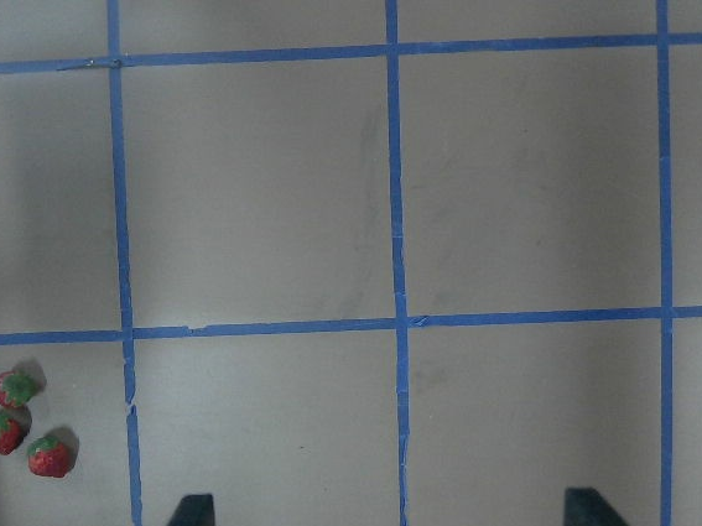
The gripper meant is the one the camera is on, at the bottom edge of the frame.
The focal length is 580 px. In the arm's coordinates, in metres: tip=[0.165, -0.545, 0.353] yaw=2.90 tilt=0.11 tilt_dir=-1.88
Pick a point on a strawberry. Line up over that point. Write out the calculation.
Strawberry: pixel (0, 432)
Going straight down, the gripper lands at: (358, 366)
Gap right in the picture ≈ -0.305 m
Gap up in the picture ≈ -0.046 m
Picture right, in the arm's axes = (cos(yaw), sin(yaw)) = (cos(2.90), sin(2.90)) = (-0.971, 0.239)
Picture up, in the arm's axes = (-sin(yaw), cos(yaw)) = (-0.239, -0.971)
Move = gap right × picture right + gap up × picture up = -0.305 × (-0.971, 0.239) + (-0.046) × (-0.239, -0.971) = (0.307, -0.028) m
Target = tip + move = (0.165, -0.545) + (0.307, -0.028) = (0.472, -0.573) m
Length of the move = √(0.307² + (-0.028)²) = 0.308 m
Lined up before the move (within 0.02 m)? 0.308 ≥ 0.02, so no
